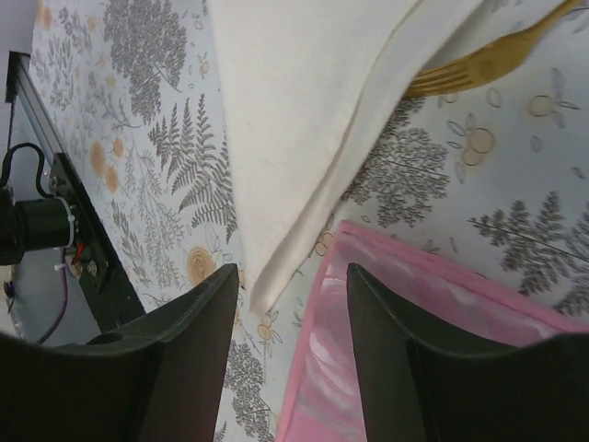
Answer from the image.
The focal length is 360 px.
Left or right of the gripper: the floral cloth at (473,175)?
right

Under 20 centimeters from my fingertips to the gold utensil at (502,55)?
yes

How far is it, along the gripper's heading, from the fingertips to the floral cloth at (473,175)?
3.8 centimeters

